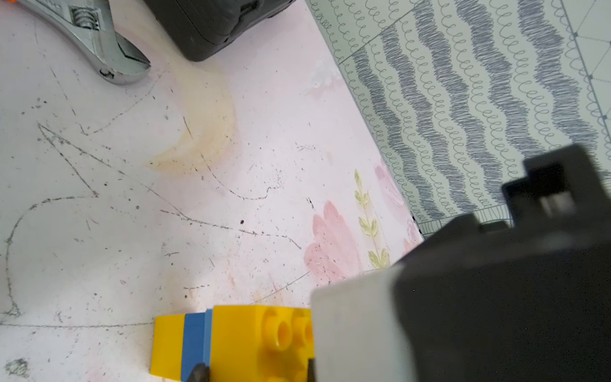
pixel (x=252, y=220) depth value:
26.8 centimetres.
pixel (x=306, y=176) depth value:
35.8 centimetres.
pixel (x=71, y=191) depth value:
15.9 centimetres.
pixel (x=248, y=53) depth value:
33.8 centimetres.
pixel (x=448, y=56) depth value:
53.9 centimetres.
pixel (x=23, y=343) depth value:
12.2 centimetres.
